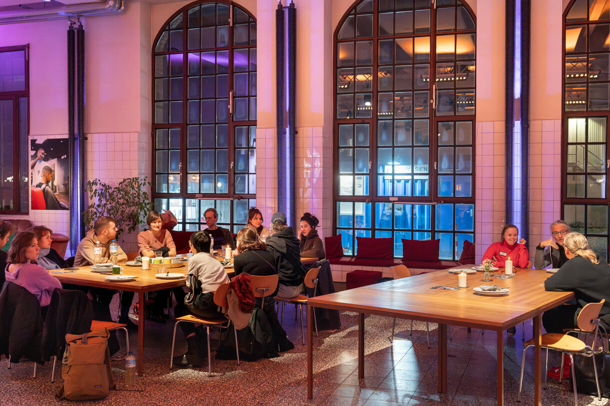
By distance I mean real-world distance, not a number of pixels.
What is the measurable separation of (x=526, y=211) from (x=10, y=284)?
603cm

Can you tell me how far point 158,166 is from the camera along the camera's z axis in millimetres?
9783

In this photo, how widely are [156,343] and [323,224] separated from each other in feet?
11.6

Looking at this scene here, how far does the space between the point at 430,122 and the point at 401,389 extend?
4.94 m

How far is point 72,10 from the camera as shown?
930 cm

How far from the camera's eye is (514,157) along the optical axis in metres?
7.67

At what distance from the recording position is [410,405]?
4.04 meters

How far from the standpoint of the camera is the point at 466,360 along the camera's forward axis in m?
5.11

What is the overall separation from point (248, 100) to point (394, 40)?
2437 millimetres

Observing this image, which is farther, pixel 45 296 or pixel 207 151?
pixel 207 151

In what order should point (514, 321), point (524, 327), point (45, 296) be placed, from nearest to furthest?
point (514, 321) < point (45, 296) < point (524, 327)

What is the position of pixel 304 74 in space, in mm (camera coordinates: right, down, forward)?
(-8, -1868, 8536)

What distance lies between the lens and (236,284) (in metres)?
4.67

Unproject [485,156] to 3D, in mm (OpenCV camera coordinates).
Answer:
(2410, -621, 7879)

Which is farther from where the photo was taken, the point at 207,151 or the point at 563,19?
the point at 207,151

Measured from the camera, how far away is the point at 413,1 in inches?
336

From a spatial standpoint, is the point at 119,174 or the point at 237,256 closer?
the point at 237,256

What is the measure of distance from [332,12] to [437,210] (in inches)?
132

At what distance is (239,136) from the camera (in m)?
9.33

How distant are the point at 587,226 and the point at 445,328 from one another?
4413 millimetres

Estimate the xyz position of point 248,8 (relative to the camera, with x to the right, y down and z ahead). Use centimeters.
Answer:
(-89, -306, 919)

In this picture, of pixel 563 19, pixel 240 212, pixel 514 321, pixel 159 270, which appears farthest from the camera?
pixel 240 212

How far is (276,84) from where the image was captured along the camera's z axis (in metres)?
8.57
